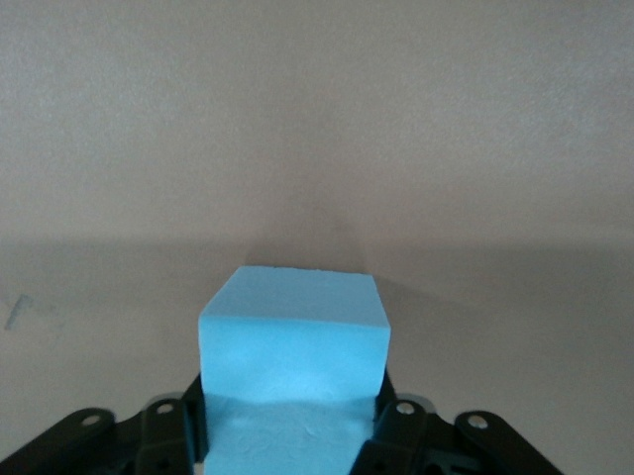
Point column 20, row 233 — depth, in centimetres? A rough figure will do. The scene depth at point column 20, row 233 is 17 cm.
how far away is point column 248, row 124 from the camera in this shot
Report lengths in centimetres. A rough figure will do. The image puts point column 248, row 124 at a depth of 16 cm.
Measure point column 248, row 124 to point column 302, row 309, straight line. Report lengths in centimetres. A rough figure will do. A straight line from point column 248, row 124 to point column 302, row 309 would be 8 cm long.
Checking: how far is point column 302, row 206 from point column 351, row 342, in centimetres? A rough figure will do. The direct distance between point column 302, row 206 and point column 351, row 342 works out to 7 cm.
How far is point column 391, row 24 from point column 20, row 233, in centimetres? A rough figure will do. A straight line from point column 391, row 24 to point column 20, row 233 would be 19 cm long.
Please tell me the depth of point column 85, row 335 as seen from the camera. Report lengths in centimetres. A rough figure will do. The image puts point column 85, row 335 at a depth of 18 cm.
